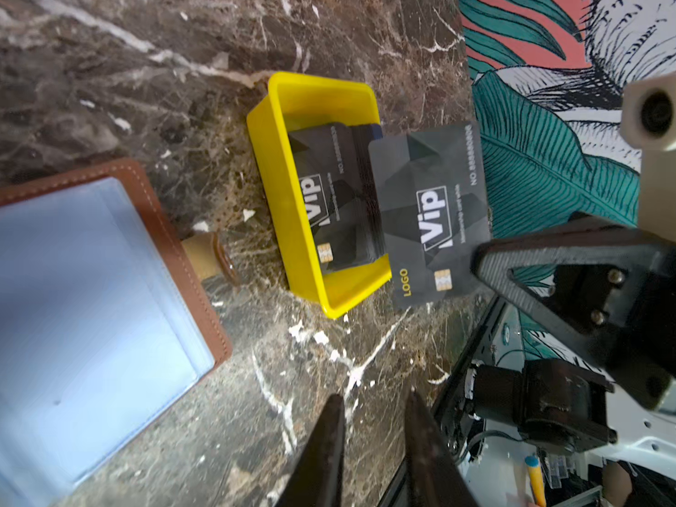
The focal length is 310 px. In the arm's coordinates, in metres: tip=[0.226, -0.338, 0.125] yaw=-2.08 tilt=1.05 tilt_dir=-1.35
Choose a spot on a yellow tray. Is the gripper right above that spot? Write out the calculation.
Yellow tray: at (274, 166)
Spot straight below the gripper: (203, 361)
Error right in the image ≈ 0.022 m
Error up in the image ≈ 0.097 m
Image right, in the arm's axes = (cos(yaw), sin(yaw)) = (cos(-2.08), sin(-2.08)) = (-0.487, -0.873)
Image up, in the arm's axes = (-sin(yaw), cos(yaw)) = (0.873, -0.487)
Move = error right × image right + error up × image up = 0.022 × (-0.487, -0.873) + 0.097 × (0.873, -0.487) = (0.074, -0.066) m
Target = tip + move = (0.226, -0.338) + (0.074, -0.066) = (0.300, -0.404) m
Length of the move = √(0.074² + (-0.066)²) = 0.099 m
Lined up (within 0.02 m)? 0.099 ≥ 0.02, so no
